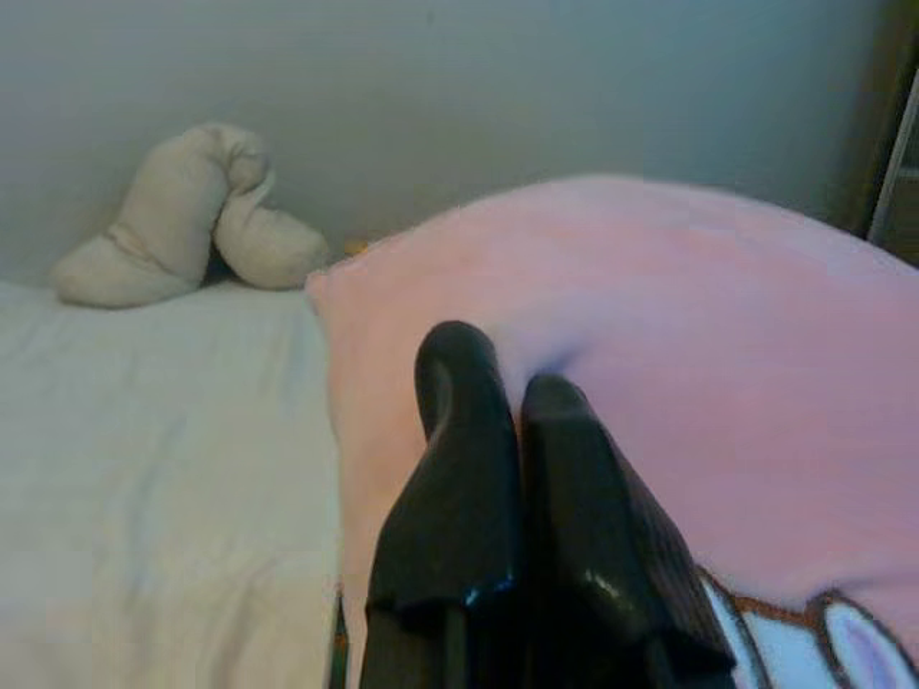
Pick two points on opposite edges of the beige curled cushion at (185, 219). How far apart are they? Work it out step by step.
Actual size ~ 27.2 cm
Edges: (176, 136), (193, 290)
Apparent size = sqrt((193 - 176)**2 + (290 - 136)**2) = 155 px
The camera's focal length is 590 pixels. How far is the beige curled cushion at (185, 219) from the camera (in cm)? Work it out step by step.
Distance = focal length * actual size / apparent size = 590 * 27.2 / 155 = 103.5 cm
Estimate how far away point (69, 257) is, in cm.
104.3
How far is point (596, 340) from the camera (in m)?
0.125
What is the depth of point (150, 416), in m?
0.693
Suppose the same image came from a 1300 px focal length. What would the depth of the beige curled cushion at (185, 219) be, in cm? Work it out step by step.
Distance = focal length * actual size / apparent size = 1300 * 27.2 / 155 = 228.1 cm
